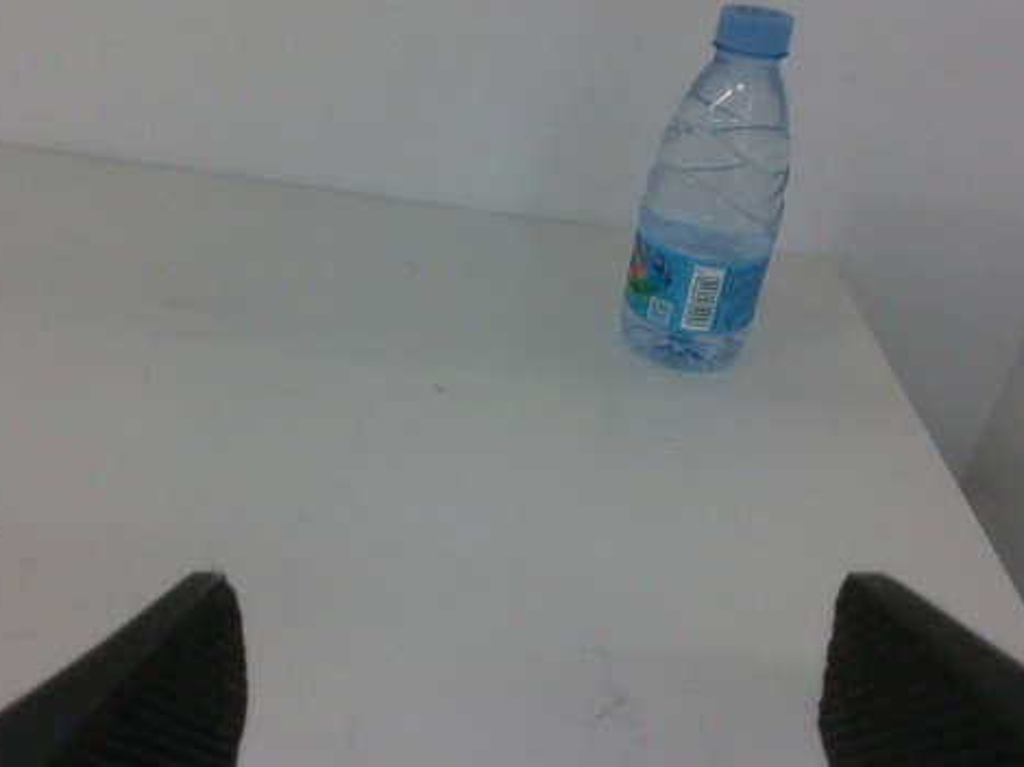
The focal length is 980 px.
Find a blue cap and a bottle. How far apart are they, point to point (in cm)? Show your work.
Blue cap: at (754, 27), depth ≈ 42.0 cm
Bottle: at (715, 188), depth ≈ 44.4 cm
Offset in the image plane ≈ 6.5 cm
Depth offset = 44.4 - 42.0 = 2.4 cm
Straight-line distance = sqrt(offset in the image plane^2 + depth offset^2) = sqrt(6.5^2 + 2.4^2) = 6.9 cm
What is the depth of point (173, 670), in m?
0.094
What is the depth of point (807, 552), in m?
0.379
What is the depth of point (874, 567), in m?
0.376
